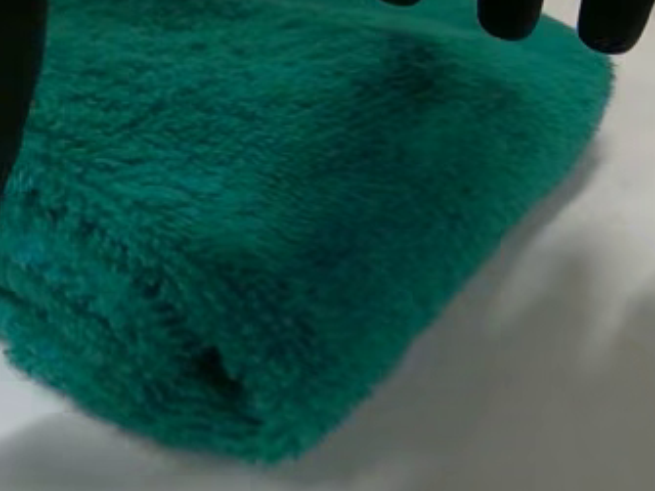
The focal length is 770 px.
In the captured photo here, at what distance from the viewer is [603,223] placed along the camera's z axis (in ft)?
0.764

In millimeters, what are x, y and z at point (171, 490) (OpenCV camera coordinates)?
(-27, 42, 130)

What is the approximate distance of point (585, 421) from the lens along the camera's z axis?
15.4 cm

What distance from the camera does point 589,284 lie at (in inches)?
7.93

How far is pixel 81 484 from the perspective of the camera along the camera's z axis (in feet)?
0.422

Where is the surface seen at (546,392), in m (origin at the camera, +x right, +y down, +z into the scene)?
(0.047, 0.031, 0.160)

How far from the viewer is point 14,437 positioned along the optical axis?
136 millimetres

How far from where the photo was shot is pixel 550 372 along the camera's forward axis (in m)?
0.166

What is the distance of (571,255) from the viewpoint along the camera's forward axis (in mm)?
215

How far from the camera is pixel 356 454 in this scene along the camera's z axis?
0.139 m

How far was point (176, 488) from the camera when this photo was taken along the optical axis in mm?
130

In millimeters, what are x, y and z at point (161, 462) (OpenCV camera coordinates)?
(-29, 38, 135)
